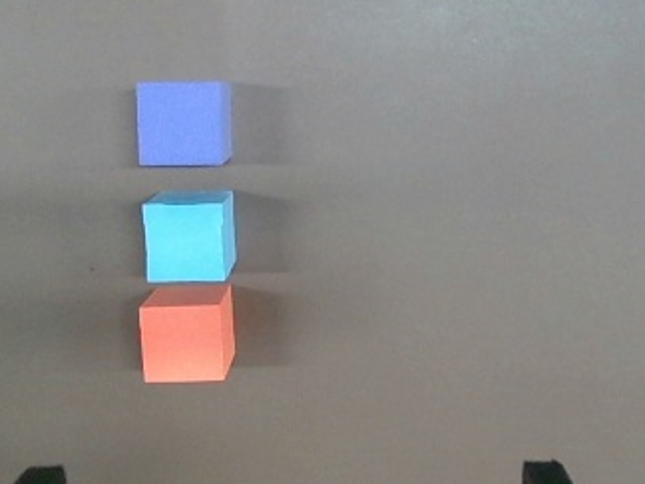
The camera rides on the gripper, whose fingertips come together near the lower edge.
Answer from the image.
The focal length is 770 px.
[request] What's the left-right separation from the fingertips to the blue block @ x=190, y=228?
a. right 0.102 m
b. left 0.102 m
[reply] b. left 0.102 m
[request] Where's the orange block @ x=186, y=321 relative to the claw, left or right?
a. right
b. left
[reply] b. left
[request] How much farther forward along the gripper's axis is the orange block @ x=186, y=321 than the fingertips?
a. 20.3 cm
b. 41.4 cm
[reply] b. 41.4 cm
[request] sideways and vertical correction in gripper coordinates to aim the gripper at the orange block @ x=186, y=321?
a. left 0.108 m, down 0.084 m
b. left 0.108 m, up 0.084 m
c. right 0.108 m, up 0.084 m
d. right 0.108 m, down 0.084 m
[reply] a. left 0.108 m, down 0.084 m
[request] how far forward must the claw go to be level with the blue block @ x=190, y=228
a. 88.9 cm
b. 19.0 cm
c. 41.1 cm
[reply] c. 41.1 cm
